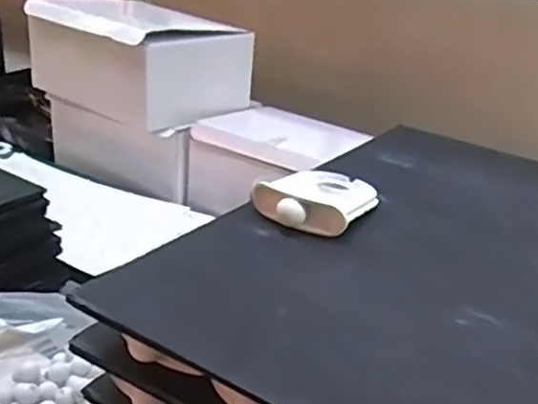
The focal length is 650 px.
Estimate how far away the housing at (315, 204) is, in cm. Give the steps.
Edges: (255, 184), (367, 212)
Real span ≈ 6.8 cm
Span in the image = √((367 - 255)² + (212 - 184)²) = 115 px
Depth = focal length · real span / span in the image = 650 · 6.8 / 115 = 38.4 cm
